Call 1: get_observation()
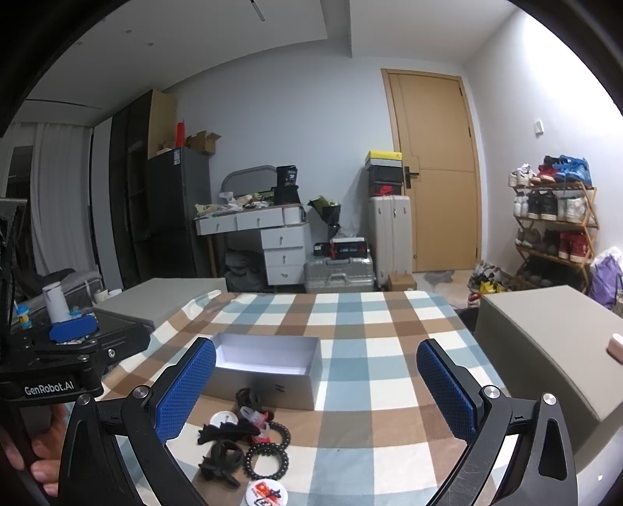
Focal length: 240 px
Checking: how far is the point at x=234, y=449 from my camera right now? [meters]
0.20 metres
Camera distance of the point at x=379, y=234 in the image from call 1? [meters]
1.70 metres
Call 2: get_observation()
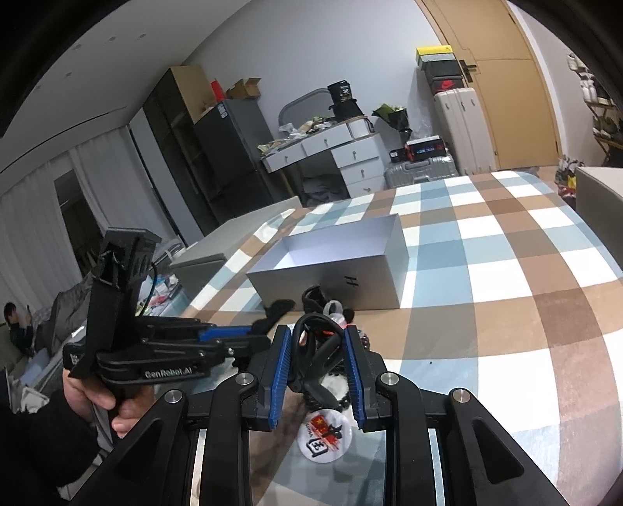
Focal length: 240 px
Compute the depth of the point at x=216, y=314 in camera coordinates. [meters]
0.38 metres
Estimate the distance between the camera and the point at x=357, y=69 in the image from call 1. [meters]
1.77 metres
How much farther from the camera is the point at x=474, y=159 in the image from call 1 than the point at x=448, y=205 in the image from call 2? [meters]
1.48 metres
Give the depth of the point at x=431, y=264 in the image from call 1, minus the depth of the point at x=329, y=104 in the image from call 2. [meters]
0.48 metres
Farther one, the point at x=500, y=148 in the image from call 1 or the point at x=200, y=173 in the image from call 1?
The point at x=200, y=173 in the image from call 1
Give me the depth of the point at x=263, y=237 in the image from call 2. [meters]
0.62 metres
